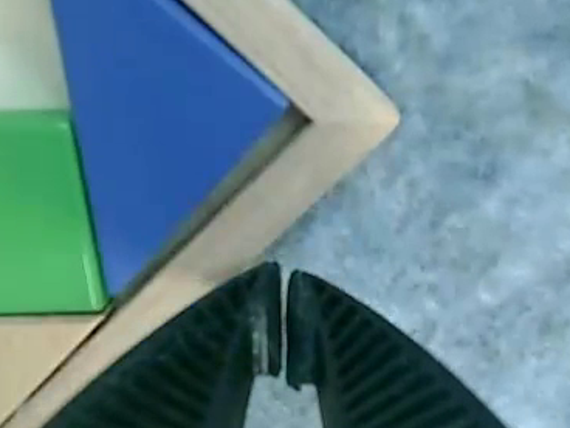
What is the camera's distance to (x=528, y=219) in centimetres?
12.2

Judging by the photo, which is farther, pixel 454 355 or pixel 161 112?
pixel 454 355

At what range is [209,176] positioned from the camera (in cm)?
11.4

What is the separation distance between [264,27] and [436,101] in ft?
0.104

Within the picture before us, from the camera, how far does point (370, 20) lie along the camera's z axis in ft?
0.361

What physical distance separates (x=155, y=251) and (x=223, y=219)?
0.013 m

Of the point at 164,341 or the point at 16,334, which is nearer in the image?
the point at 164,341

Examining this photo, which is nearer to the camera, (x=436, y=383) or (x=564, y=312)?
(x=436, y=383)

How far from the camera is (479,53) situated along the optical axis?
4.35 inches

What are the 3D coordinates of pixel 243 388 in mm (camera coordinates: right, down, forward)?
(-6, 26, 108)

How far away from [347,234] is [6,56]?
0.065 meters

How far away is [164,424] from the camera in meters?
0.091

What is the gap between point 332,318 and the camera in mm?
111

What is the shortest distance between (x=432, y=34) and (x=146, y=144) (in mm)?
49

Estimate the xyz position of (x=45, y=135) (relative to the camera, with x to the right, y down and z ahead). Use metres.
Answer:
(-0.038, -0.013, 0.114)

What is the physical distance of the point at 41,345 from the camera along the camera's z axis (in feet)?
0.430

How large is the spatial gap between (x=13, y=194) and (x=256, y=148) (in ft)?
0.133

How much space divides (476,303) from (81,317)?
0.235 ft

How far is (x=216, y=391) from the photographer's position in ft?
0.319

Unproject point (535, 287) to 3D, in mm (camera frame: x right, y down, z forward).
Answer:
(46, 14, 128)

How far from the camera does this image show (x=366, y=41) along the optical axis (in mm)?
112
